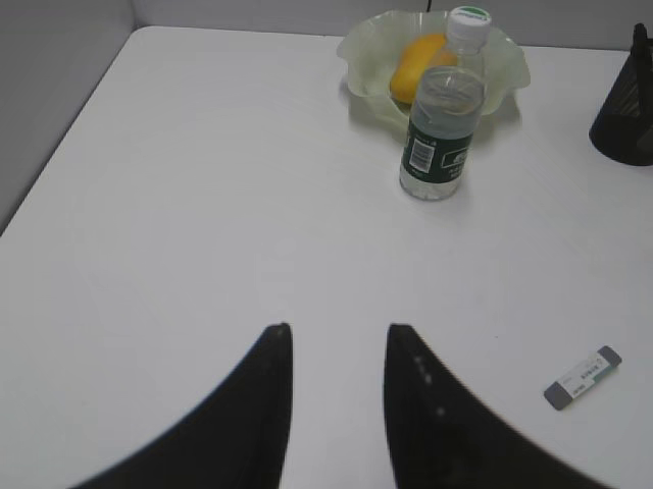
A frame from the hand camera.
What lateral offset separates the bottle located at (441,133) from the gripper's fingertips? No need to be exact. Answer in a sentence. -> The sideways correction needed to align the end effector with the bottle located at (441,133) is 9 cm to the right.
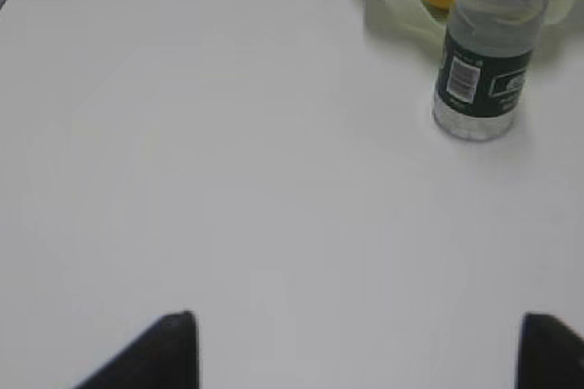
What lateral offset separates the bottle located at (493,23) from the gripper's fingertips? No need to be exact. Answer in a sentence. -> The sideways correction needed to align the end effector with the bottle located at (493,23) is 9 cm to the right.
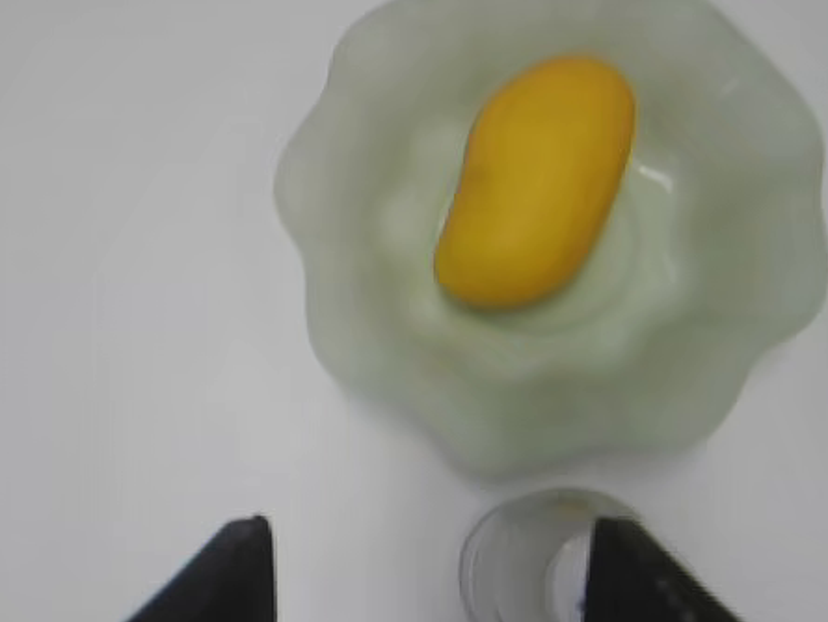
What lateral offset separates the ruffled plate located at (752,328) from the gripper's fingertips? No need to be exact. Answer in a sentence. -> The sideways correction needed to align the end effector with the ruffled plate located at (752,328) is 12 cm to the right.
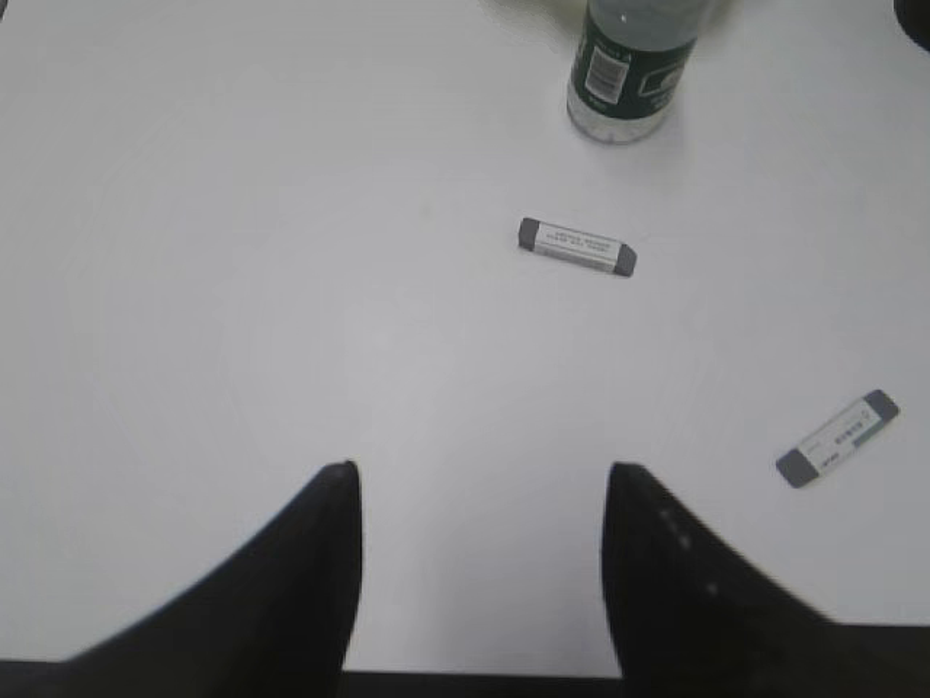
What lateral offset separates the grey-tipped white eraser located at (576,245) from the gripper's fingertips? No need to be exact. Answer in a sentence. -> The sideways correction needed to align the end effector with the grey-tipped white eraser located at (576,245) is 6 cm to the right.
